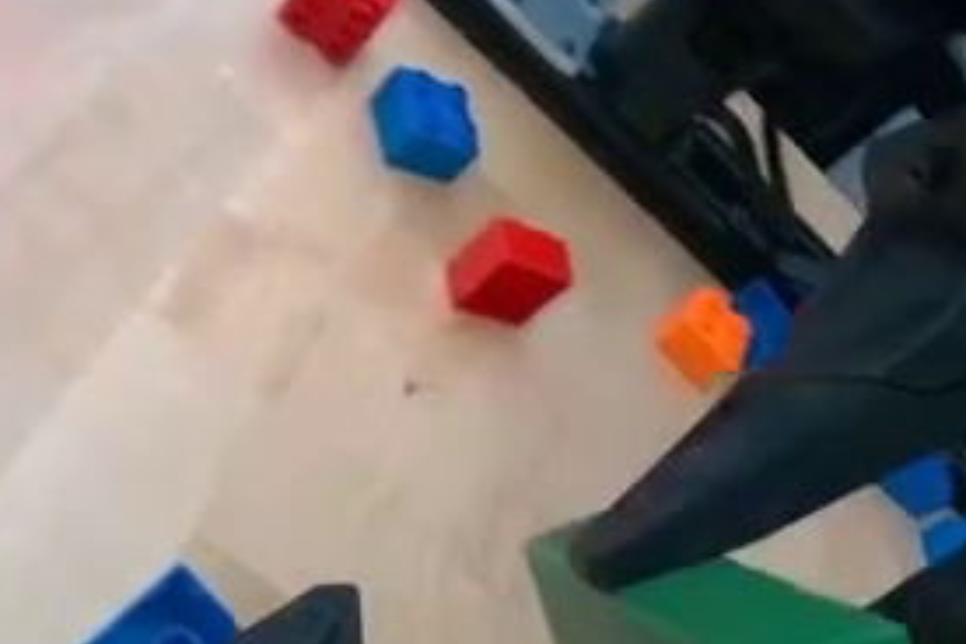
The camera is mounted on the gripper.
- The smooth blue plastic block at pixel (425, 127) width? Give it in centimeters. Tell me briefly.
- It's about 3.9 centimetres across.
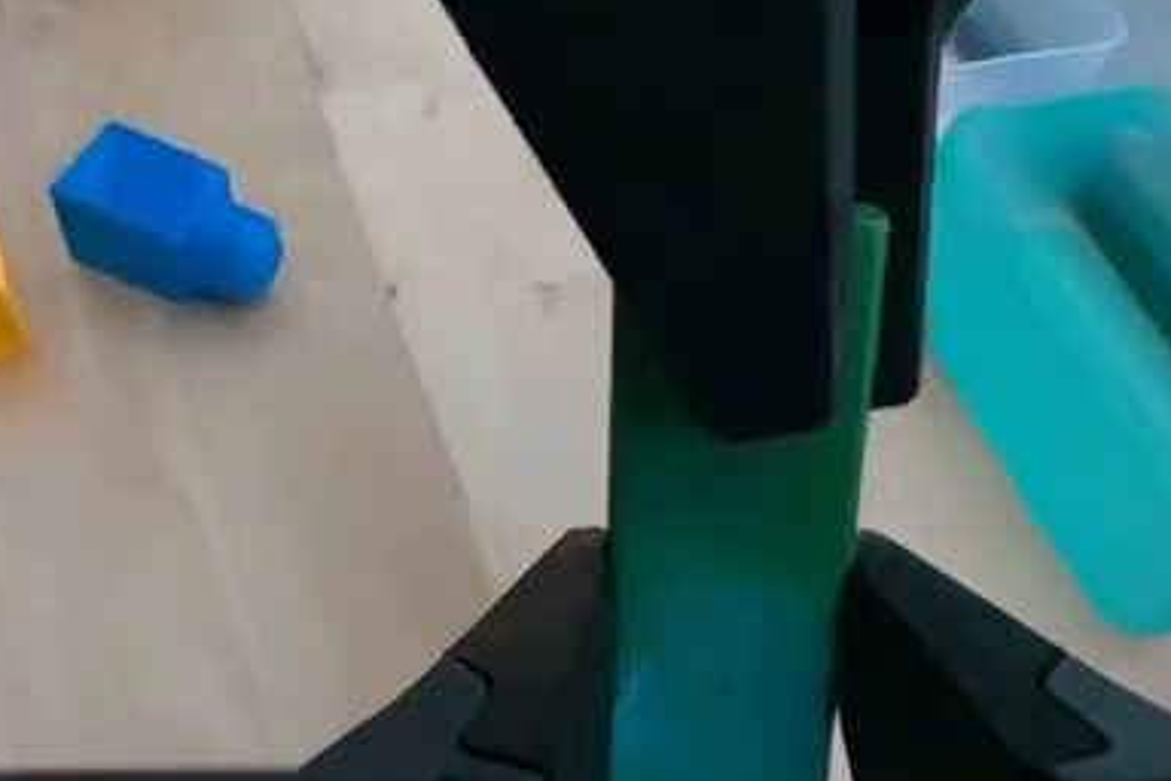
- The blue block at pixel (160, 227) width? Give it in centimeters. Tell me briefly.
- It's about 4.1 centimetres across.
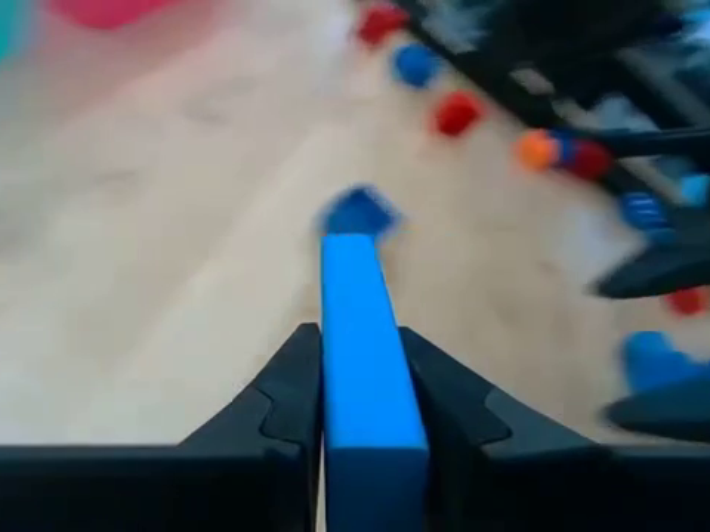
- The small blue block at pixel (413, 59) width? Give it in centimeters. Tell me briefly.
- It's about 4.2 centimetres across.
